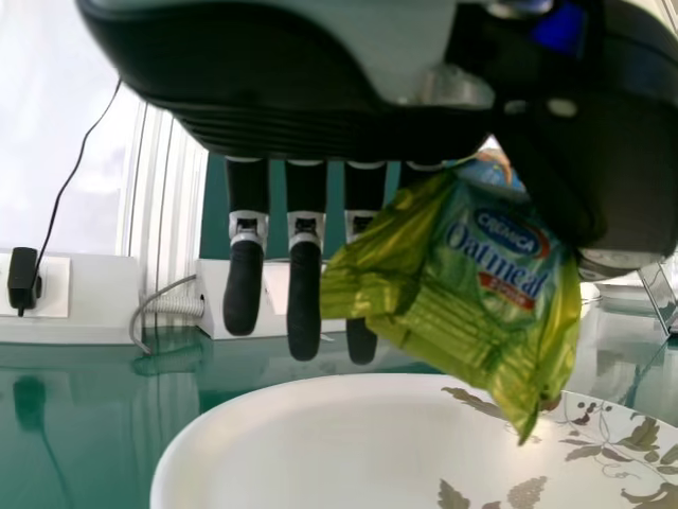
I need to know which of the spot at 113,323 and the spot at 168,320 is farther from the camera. The spot at 168,320.
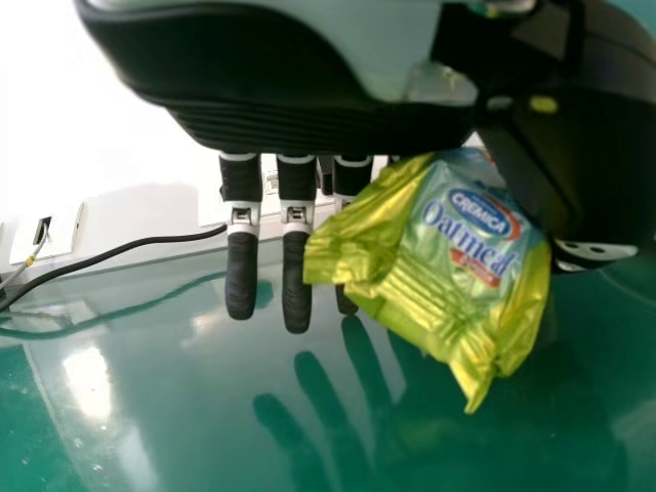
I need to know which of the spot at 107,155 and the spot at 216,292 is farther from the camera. The spot at 107,155.
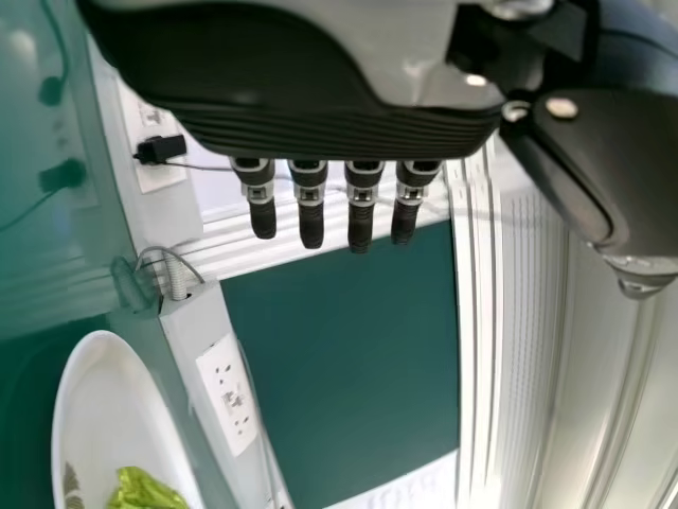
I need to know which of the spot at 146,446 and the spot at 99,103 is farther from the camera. The spot at 99,103.
